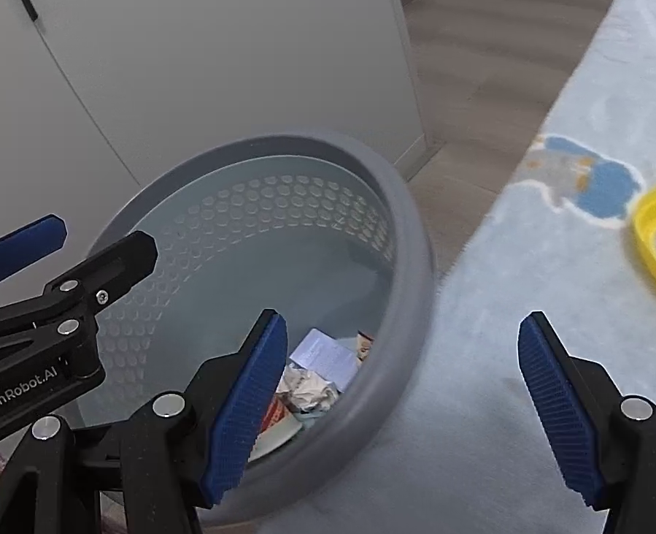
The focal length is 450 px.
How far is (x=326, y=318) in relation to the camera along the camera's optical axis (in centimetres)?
47.6

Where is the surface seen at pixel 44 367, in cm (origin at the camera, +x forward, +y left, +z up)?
(10.7, 8.2, -3.1)

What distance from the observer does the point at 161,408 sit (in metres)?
0.081

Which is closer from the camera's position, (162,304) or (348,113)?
(162,304)

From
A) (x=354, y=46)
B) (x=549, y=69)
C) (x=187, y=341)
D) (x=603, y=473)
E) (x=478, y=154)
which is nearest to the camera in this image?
(x=603, y=473)

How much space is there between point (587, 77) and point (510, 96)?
30.99 inches

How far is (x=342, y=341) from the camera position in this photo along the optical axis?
0.489m

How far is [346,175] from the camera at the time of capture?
28.8 centimetres

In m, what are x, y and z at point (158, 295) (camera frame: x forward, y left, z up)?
(0.369, 0.147, -0.028)

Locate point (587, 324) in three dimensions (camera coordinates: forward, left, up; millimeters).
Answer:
(174, -113, -29)

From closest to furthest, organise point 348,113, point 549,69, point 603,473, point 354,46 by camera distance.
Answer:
point 603,473
point 354,46
point 348,113
point 549,69

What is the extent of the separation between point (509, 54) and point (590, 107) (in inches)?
39.23

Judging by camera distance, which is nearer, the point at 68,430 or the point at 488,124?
the point at 68,430

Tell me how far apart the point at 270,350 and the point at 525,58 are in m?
1.208

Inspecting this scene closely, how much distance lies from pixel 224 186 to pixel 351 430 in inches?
9.35

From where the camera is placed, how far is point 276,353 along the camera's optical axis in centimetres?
11.5

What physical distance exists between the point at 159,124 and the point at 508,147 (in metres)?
0.699

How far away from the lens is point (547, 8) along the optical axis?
1.146 meters

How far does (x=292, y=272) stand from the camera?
0.422m

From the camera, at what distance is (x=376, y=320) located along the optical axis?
0.454 meters

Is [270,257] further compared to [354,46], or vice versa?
[354,46]

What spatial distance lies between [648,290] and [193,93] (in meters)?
0.530

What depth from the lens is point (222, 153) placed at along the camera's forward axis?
331 millimetres
